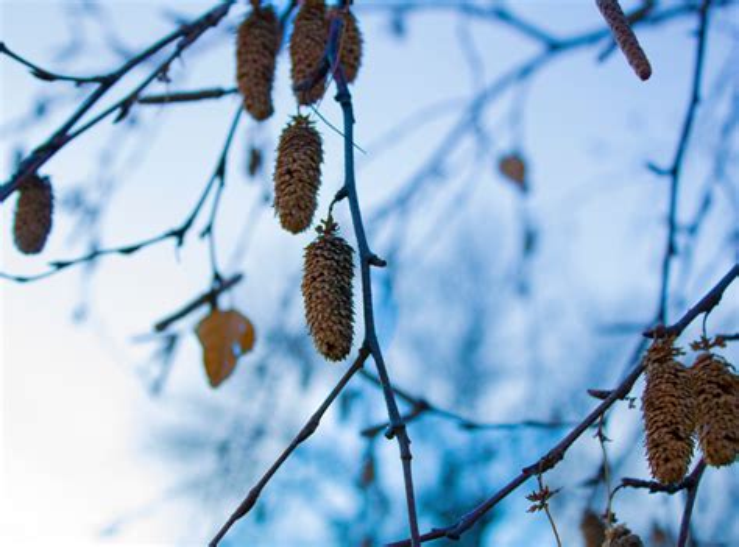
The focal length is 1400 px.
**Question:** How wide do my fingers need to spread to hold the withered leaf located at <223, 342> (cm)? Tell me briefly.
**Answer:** I'd estimate 1.6 centimeters.

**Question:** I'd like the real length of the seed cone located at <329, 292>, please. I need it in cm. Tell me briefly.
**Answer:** Somewhere around 2.9 centimeters.

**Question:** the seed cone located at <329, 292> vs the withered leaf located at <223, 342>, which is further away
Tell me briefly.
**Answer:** That's the withered leaf.

